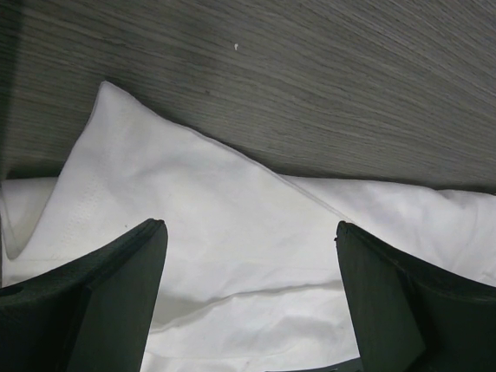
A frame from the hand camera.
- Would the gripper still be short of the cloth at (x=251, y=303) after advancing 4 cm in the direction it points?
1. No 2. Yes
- 1
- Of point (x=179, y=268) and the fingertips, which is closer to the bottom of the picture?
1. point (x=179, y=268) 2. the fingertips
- 1
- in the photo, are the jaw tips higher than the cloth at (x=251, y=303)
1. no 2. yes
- 2
